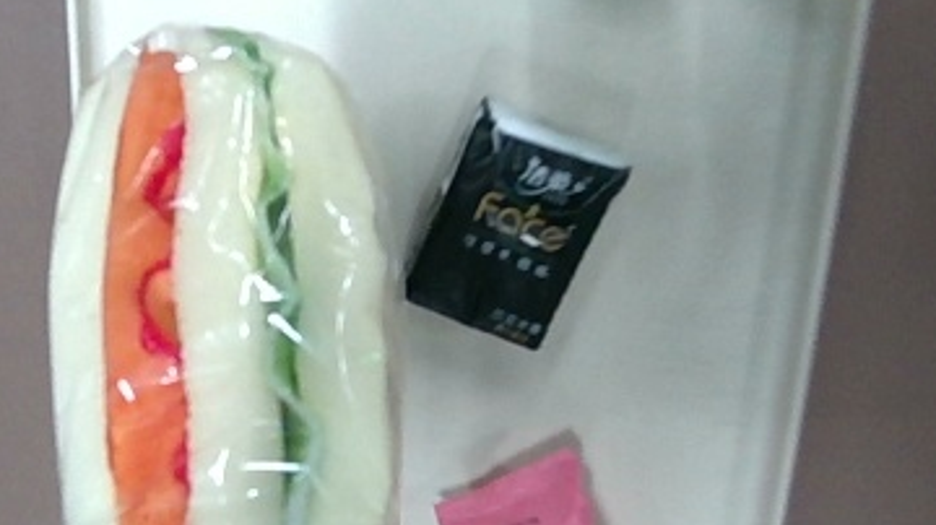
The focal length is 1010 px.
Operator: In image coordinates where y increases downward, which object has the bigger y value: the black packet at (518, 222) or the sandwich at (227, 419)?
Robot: the sandwich
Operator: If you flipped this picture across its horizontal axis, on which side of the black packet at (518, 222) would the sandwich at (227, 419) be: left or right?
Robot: left
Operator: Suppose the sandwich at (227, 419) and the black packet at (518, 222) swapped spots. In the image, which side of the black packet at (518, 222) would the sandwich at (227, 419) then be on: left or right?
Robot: right
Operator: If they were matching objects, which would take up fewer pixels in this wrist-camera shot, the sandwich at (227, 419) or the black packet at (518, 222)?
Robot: the black packet
